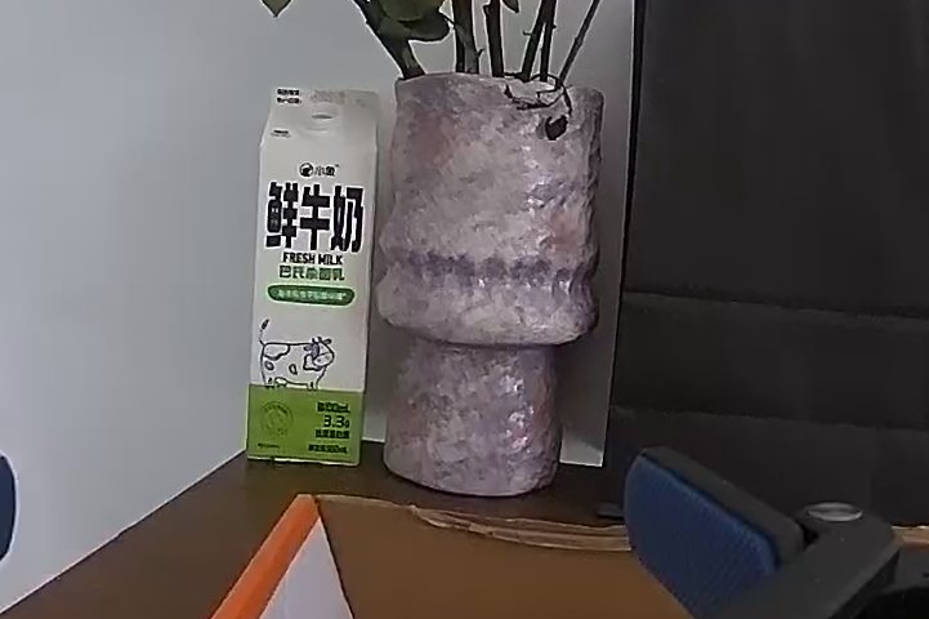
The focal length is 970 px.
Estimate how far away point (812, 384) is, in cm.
47.7
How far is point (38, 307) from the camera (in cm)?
76.9
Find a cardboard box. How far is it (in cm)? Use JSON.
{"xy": [459, 579], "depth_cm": 32.2}
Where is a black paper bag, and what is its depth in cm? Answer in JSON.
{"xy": [831, 234], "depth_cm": 47.7}
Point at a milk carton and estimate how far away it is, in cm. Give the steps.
Pixel: (316, 279)
Edges: (300, 461), (323, 90)
Span in pixels = sqrt((323 - 300)**2 + (461 - 90)**2) = 372 px
Real span ~ 23.1 cm
Depth = focal length * real span / span in pixels = 970 * 23.1 / 372 = 60.2 cm
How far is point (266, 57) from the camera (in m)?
0.695
